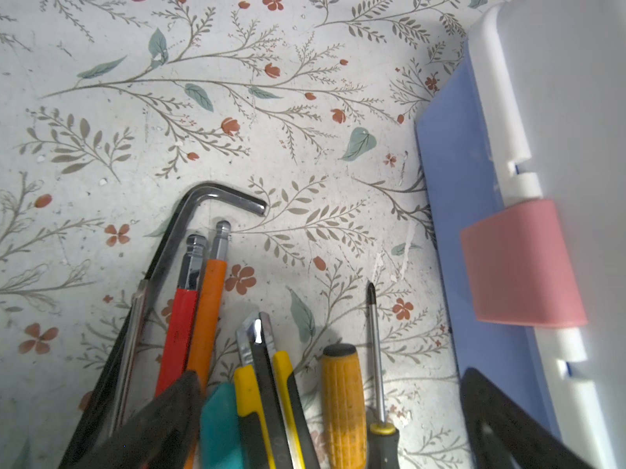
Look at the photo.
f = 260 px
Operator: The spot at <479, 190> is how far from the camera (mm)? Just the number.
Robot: 140
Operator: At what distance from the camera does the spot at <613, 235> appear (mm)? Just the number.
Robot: 86
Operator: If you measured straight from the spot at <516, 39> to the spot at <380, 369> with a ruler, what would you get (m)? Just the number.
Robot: 0.171
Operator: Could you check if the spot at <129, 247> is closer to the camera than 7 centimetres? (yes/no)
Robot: no
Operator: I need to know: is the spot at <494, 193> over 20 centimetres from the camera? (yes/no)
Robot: no
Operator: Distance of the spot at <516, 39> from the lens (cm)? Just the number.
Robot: 11.4
